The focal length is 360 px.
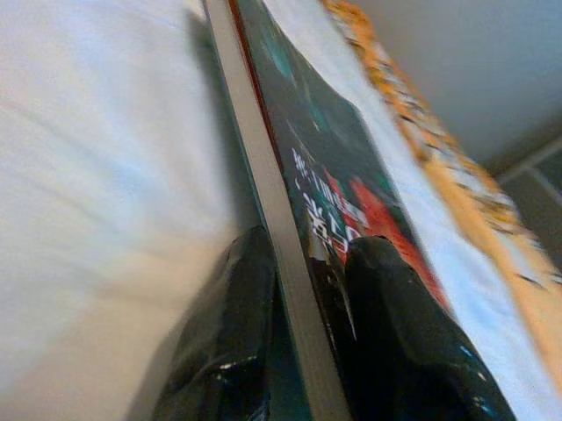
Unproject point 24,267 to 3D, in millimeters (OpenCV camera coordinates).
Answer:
(-52, 11, 70)

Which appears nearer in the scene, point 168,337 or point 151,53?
point 168,337

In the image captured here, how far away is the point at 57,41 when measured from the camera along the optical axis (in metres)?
0.11

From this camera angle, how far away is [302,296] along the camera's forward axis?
0.08m

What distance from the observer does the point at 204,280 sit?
9.4cm

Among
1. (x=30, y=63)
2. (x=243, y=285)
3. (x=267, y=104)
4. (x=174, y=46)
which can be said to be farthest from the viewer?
(x=174, y=46)

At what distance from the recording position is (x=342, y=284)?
0.10m

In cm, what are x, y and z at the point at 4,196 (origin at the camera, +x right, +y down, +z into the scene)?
(-5.9, -0.3, 7.4)

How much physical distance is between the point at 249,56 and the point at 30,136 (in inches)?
3.24

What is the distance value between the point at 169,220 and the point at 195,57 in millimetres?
93

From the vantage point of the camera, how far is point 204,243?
0.331 feet

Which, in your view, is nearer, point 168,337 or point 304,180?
point 168,337

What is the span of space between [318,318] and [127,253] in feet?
0.16

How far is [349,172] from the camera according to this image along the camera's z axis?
0.17 m

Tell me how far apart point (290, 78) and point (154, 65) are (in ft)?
0.20

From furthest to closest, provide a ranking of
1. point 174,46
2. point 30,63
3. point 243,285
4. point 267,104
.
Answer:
point 174,46, point 267,104, point 30,63, point 243,285

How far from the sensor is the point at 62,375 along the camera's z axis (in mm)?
66

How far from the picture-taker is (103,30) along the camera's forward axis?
0.13 metres

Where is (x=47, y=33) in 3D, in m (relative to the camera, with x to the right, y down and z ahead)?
(-0.073, -0.055, 0.109)

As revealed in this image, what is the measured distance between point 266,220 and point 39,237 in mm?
53

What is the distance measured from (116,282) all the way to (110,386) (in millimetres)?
21

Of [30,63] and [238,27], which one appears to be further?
[238,27]

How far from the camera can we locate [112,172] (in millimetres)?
95
